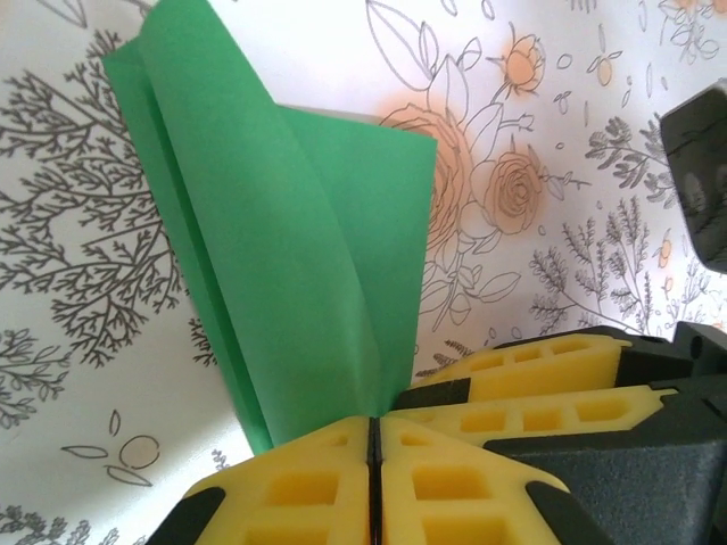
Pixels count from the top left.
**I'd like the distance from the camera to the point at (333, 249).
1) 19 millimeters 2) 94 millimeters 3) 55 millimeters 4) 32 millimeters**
2)

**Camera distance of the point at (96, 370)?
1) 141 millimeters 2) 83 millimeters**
2)

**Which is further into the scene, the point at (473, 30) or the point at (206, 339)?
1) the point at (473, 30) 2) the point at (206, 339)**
1)

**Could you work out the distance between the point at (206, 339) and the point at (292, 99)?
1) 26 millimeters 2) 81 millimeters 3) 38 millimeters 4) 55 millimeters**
4)

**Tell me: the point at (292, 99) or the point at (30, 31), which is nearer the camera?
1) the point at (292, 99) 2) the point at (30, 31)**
2)

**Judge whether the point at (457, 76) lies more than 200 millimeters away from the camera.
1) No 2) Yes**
1)

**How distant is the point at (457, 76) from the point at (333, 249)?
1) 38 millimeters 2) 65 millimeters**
2)

